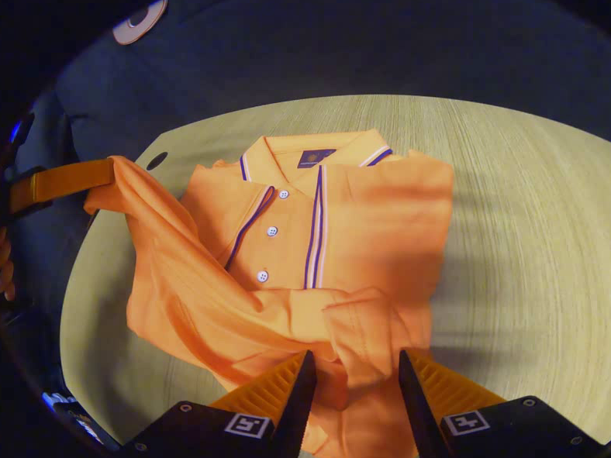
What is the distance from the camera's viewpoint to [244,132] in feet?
1.300

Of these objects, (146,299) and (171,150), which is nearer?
(146,299)

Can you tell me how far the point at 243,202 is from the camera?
0.859 ft

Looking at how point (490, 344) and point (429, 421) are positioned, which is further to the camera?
point (490, 344)

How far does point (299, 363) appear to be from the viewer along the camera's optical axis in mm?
123

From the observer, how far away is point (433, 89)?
303 mm

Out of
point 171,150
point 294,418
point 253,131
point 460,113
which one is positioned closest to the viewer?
point 294,418

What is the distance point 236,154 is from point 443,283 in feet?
1.082

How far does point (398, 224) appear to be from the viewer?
0.607ft

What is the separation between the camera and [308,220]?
218 millimetres

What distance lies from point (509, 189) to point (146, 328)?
1.283 ft

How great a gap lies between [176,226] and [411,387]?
203 mm

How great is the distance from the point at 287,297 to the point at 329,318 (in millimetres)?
40

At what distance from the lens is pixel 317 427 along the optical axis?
11.0 cm

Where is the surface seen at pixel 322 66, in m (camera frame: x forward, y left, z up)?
(0.328, -0.011, 0.306)

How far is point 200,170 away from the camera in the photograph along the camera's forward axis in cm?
32.7

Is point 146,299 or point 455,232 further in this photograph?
point 146,299

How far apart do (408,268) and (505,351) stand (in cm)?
10.1

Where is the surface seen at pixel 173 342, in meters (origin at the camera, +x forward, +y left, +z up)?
(0.178, 0.124, -0.108)

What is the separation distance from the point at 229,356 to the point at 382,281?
0.132m

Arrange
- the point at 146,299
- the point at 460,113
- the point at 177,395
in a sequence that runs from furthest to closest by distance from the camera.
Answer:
the point at 460,113, the point at 146,299, the point at 177,395

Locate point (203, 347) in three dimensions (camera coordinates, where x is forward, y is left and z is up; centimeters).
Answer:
(16.8, 8.7, -10.3)

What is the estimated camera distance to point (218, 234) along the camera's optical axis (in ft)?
0.803
